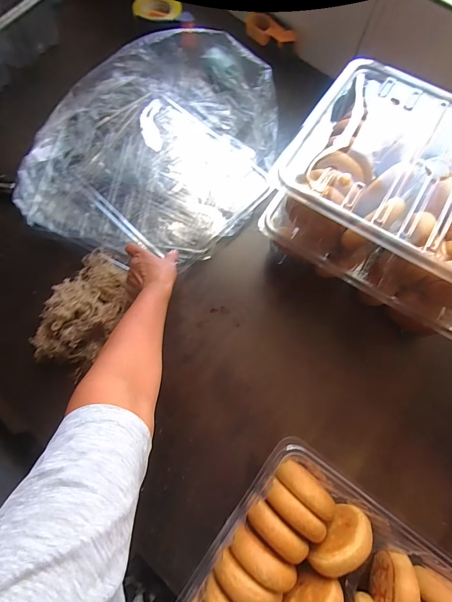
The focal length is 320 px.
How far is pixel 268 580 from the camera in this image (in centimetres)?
40.6

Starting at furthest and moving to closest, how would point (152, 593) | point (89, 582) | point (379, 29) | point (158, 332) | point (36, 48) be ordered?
point (36, 48) > point (379, 29) > point (152, 593) > point (158, 332) > point (89, 582)

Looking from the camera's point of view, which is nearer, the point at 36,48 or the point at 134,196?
the point at 134,196

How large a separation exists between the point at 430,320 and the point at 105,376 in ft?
1.65

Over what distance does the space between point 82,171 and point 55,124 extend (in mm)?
167

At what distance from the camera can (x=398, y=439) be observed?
574mm

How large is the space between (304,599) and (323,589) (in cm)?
3.0

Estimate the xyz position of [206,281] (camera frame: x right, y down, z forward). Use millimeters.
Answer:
(-41, -41, 652)

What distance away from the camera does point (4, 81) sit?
2.627 feet

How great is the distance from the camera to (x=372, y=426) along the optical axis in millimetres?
576

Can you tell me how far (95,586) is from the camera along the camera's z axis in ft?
0.57

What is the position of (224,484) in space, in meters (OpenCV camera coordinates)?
(-0.003, 0.312, 0.539)

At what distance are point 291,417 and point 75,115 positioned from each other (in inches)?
32.88

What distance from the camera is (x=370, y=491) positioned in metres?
0.53

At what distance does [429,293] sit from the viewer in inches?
20.21

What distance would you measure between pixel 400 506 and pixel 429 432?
139 millimetres

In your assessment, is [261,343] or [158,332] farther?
[261,343]

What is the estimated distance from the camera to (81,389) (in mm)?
308

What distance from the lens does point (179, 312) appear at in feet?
2.02

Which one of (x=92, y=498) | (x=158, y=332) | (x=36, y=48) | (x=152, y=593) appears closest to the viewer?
(x=92, y=498)

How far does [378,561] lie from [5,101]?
1.25 meters

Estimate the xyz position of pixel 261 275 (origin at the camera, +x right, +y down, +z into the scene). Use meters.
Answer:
(0.075, -0.053, 0.661)

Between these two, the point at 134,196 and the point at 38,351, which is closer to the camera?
the point at 38,351
